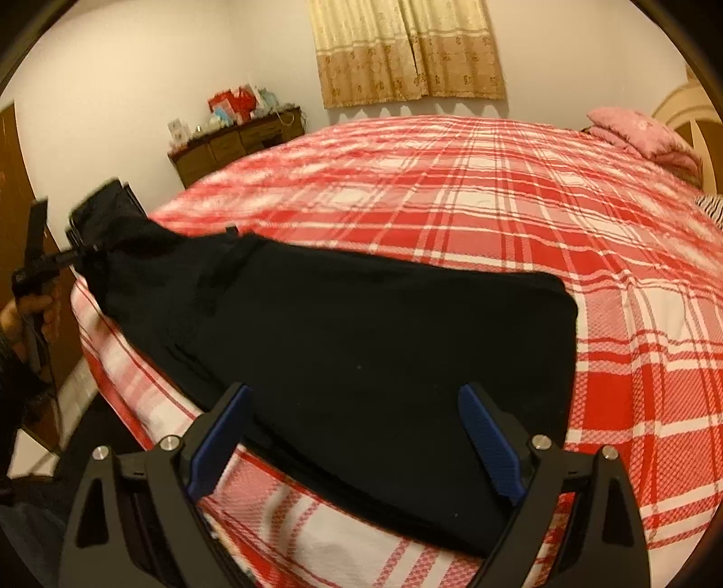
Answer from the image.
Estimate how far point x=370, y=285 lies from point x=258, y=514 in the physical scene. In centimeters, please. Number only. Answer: 14.6
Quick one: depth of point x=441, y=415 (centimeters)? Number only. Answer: 10.8
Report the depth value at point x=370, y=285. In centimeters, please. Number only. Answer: 16.9
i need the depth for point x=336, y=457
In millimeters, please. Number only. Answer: 107
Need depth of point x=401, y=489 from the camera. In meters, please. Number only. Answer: 0.091
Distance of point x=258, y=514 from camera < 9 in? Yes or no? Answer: Yes
